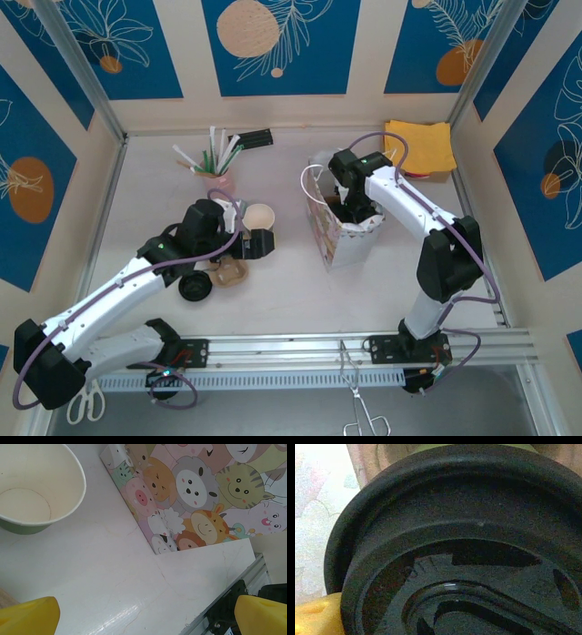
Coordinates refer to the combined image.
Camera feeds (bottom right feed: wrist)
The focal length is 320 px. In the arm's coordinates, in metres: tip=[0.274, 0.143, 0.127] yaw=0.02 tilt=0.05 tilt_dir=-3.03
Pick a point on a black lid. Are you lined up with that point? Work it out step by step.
Black lid: pixel (475, 579)
Spot straight below the gripper: (474, 611)
Error right in the image ≈ 0.000 m
Error up in the image ≈ 0.024 m
Image right, in the arm's axes = (cos(yaw), sin(yaw)) = (cos(0.02), sin(0.02)) = (1.000, 0.020)
Image up, in the arm's axes = (-sin(yaw), cos(yaw)) = (-0.020, 1.000)
Move = error right × image right + error up × image up = 0.000 × (1.000, 0.020) + 0.024 × (-0.020, 1.000) = (0.000, 0.024) m
Goal = tip + move = (0.274, 0.143) + (0.000, 0.024) = (0.274, 0.167) m
Distance to move = √(0.000² + 0.024²) = 0.024 m
Lined up (within 0.02 m)? 0.024 ≥ 0.02, so no
